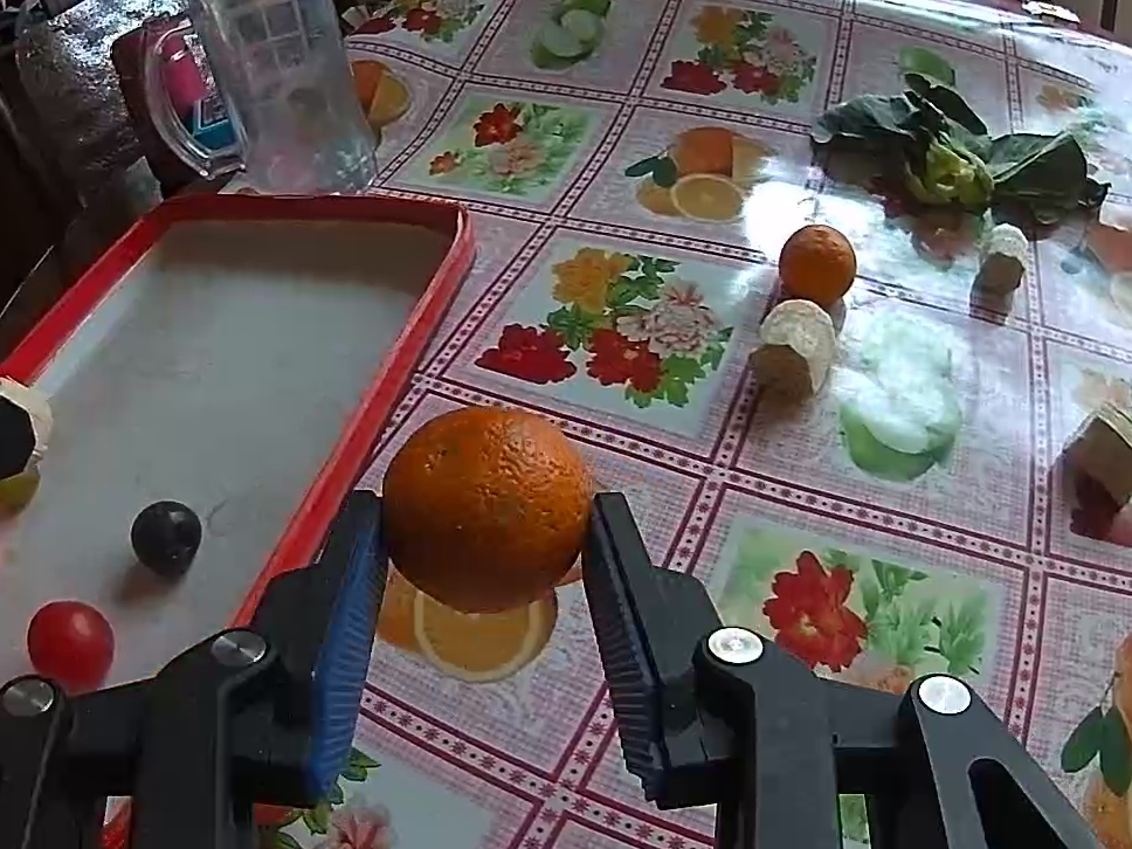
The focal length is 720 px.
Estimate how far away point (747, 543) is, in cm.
21.4
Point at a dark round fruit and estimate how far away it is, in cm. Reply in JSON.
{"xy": [165, 536], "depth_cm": 22.8}
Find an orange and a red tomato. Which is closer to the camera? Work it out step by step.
Orange: at (483, 494), depth ≈ 10.4 cm
Red tomato: at (67, 636), depth ≈ 19.2 cm
Depths: 10.4 < 19.2
Closer: orange
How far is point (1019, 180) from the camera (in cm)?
30.1
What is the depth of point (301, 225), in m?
0.377
